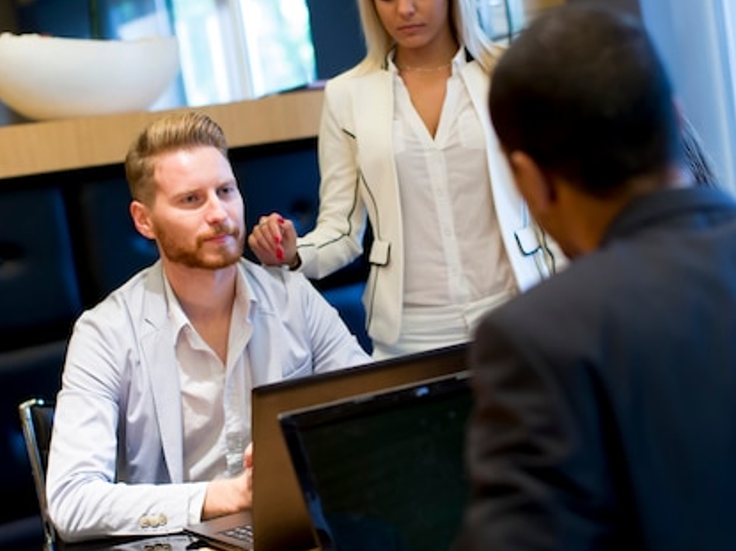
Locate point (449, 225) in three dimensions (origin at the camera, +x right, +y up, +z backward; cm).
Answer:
(17, 10, -293)

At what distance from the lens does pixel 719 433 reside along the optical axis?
1.01 metres

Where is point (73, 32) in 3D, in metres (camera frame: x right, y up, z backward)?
(-1.08, 0.89, -5.28)

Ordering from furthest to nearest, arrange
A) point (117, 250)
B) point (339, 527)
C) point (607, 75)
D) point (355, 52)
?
point (355, 52)
point (117, 250)
point (339, 527)
point (607, 75)

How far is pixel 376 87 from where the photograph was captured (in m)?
3.01

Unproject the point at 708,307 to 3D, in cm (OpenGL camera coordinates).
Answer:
(24, -2, -103)

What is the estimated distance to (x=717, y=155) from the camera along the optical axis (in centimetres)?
462

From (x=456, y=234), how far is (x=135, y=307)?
705 mm

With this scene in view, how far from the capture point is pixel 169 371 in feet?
8.33

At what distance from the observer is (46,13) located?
5.20m

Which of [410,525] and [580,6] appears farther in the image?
[410,525]

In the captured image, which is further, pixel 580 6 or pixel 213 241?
pixel 213 241

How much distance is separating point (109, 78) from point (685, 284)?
2.60 m

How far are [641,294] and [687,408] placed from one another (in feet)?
0.29

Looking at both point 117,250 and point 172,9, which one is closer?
point 117,250

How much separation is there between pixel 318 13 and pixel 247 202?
5.81 feet

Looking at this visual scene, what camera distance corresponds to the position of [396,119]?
298 centimetres

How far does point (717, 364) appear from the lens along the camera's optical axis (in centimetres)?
102

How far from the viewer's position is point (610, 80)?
3.55 ft

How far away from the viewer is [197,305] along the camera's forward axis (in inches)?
103

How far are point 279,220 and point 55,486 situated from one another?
2.45ft

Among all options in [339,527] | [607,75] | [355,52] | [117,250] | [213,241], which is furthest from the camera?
[355,52]

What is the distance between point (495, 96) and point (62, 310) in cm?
241
